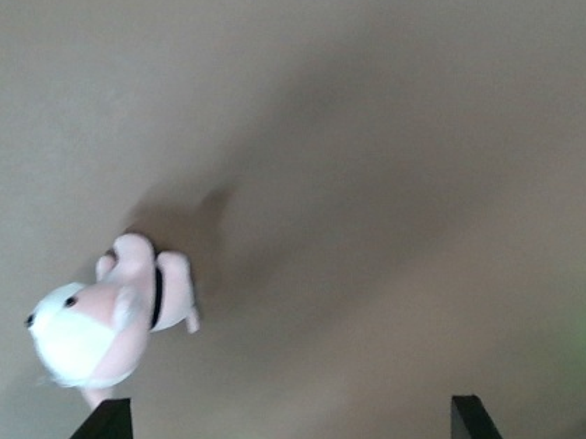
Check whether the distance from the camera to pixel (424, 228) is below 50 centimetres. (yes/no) No
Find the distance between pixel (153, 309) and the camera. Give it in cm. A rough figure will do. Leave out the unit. 62
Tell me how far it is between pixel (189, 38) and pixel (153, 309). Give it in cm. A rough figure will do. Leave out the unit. 30
